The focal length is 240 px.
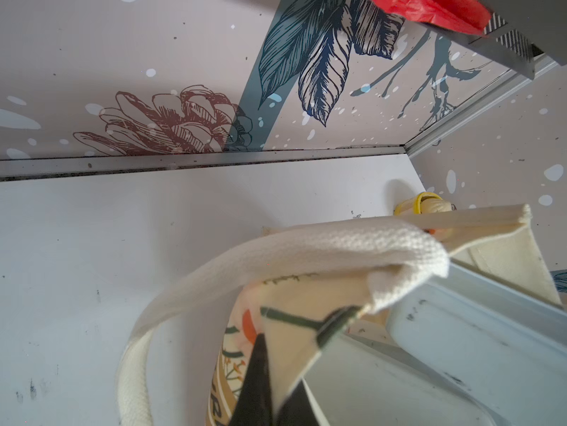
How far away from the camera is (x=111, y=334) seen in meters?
0.26

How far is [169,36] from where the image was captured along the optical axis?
245mm

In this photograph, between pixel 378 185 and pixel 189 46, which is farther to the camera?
pixel 378 185

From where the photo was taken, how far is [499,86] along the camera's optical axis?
2.064 ft

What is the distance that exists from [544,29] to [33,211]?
511 millimetres

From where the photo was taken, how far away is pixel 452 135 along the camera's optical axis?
73.7 centimetres

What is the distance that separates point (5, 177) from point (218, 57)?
0.30 m

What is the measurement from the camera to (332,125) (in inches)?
21.30

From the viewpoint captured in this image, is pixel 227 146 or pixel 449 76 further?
pixel 449 76

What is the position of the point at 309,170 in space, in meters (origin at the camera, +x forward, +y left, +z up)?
(0.525, -0.055, 0.088)

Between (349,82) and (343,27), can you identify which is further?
(349,82)

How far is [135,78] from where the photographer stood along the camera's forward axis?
269mm

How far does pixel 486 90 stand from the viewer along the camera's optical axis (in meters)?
0.64

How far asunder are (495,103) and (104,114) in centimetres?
87.1

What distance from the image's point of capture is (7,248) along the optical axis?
24.4 centimetres

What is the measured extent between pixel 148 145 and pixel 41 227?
16.8cm

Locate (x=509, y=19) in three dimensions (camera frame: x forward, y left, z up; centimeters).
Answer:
(16.1, -14.6, 11.7)
